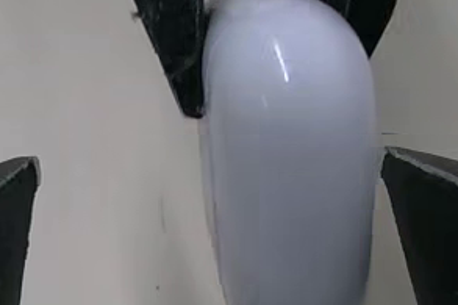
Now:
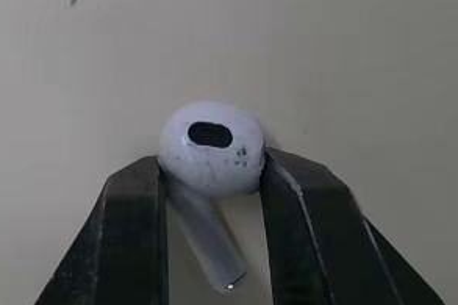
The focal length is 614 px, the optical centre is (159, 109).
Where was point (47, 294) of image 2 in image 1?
on the gripper
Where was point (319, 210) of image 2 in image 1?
on the gripper
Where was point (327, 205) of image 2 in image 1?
on the gripper
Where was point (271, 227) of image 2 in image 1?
on the gripper
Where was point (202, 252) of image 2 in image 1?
out of view
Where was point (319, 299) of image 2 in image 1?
on the gripper
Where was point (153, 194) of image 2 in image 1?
on the gripper
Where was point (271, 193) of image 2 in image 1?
on the gripper
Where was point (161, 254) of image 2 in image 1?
on the gripper
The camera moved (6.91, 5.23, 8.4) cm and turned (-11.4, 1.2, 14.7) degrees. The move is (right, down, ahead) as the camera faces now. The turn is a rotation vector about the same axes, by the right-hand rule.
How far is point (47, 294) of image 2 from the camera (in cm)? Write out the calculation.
In image 1: it moves with the camera, so can't triangulate
Estimated depth ~ 6.9 cm
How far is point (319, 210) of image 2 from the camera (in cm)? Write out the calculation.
In image 1: it moves with the camera, so can't triangulate
Estimated depth ~ 7.6 cm
